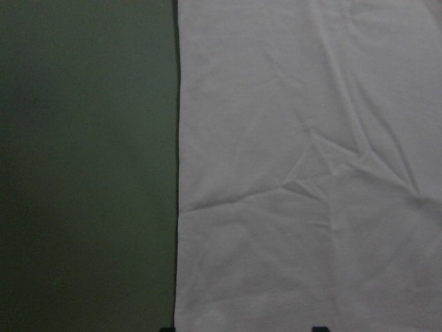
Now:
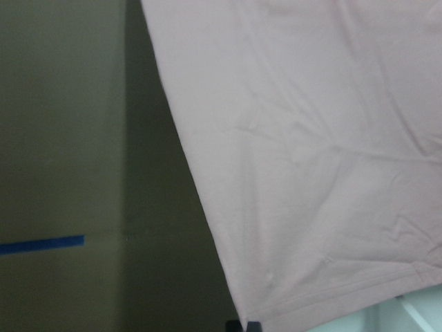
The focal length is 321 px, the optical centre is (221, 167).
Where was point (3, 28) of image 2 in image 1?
[8, 89]
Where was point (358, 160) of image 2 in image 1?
out of view
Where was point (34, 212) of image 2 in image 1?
out of view
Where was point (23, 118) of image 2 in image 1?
[24, 217]
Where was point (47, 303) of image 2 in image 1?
out of view
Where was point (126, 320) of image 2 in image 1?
out of view
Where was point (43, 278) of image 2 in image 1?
out of view
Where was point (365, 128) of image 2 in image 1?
out of view
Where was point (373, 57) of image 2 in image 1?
out of view
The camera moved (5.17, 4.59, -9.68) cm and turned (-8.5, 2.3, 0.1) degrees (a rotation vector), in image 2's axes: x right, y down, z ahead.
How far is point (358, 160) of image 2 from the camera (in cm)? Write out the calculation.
Match in image 1: out of view, so can't triangulate
Depth by eye ≈ 31.0 cm
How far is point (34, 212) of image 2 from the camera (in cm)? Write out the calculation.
Match in image 1: out of view, so can't triangulate
Depth by eye ≈ 29.1 cm
